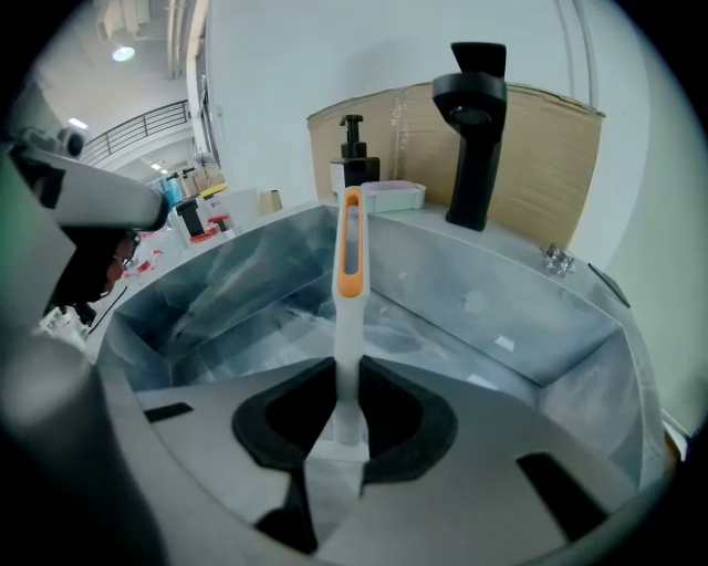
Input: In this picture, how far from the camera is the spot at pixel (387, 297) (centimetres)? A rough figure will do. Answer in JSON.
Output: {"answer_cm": 27}
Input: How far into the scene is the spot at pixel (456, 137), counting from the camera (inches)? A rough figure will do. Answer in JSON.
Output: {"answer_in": 7}
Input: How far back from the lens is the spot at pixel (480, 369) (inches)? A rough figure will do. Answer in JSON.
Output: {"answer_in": 6}
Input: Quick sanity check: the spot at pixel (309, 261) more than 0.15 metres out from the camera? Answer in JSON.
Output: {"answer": true}
